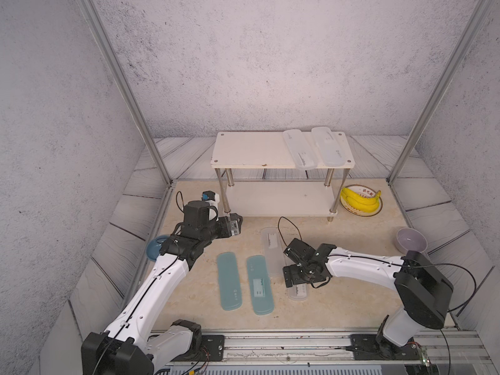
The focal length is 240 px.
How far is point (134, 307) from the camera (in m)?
0.434
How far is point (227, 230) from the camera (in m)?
0.697
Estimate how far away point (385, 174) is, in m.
1.258
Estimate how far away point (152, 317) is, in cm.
44.2
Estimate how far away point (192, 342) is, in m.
0.644
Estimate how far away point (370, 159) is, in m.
1.180
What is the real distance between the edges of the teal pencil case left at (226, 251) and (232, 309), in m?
0.223
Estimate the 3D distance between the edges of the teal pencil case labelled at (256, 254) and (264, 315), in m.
0.228
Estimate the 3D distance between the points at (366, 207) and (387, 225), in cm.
12.4
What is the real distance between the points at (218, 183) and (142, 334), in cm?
56.2
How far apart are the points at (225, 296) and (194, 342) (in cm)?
20.1
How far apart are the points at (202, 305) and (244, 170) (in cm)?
66.6
